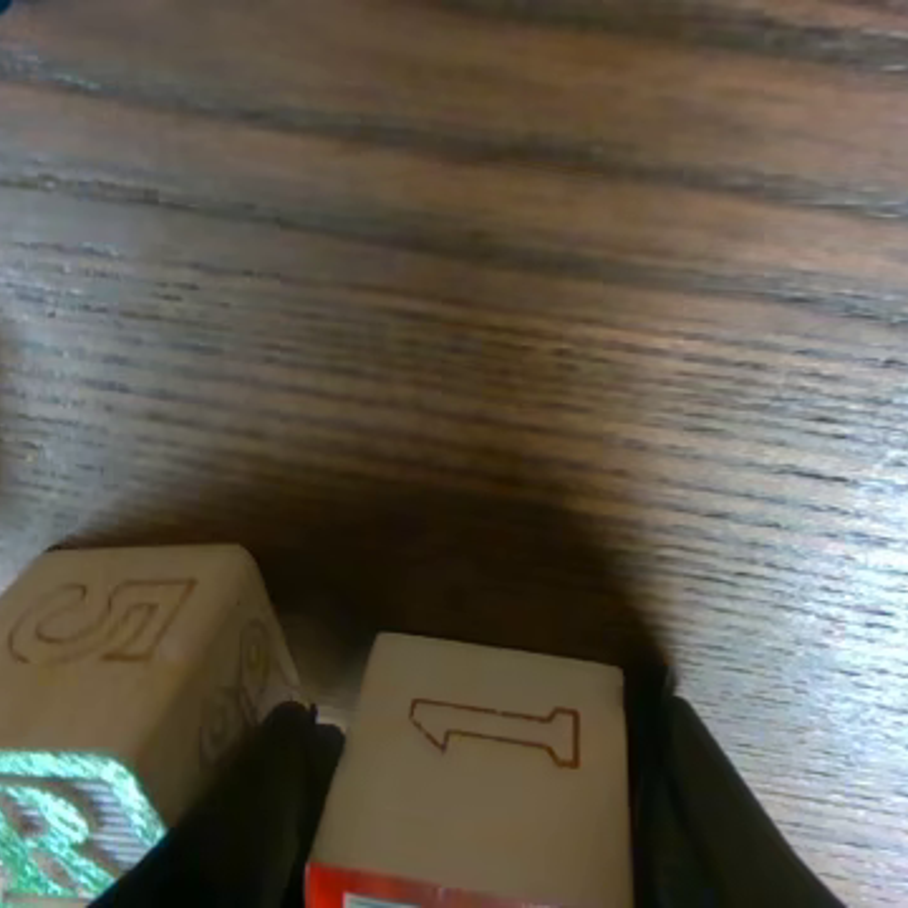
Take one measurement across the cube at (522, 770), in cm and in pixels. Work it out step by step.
Real size ≈ 2.8 cm
Edge pixels: (339, 770), (626, 770)
Size in pixels = 626 - 339 = 287 px
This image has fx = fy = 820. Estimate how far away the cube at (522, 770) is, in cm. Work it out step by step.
Depth = focal length · real size / size in pixels = 820 · 2.8 / 287 = 8.0 cm
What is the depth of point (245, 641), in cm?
9.0
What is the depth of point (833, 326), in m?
0.071
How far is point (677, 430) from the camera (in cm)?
7.9
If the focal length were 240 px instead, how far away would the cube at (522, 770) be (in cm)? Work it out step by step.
Depth = focal length · real size / size in pixels = 240 · 2.8 / 287 = 2.3 cm
